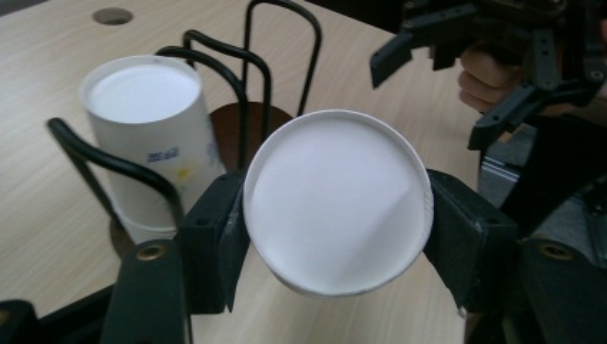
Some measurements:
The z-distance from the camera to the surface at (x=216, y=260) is 0.069 m.
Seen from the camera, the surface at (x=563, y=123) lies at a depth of 0.372 m.
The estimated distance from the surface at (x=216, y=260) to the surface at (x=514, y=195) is 0.540 m.
